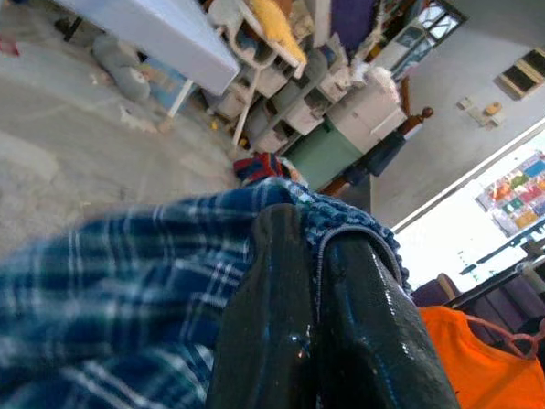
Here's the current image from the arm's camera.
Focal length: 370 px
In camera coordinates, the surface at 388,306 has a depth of 2.4 in.
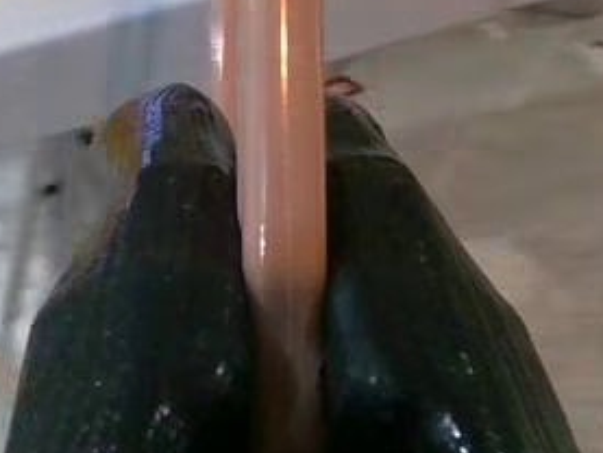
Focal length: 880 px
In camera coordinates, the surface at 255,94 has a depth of 2.7 in.
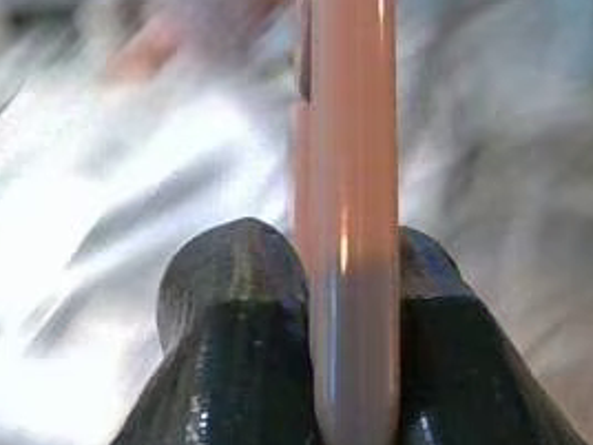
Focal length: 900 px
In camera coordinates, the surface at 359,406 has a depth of 2.5 in.
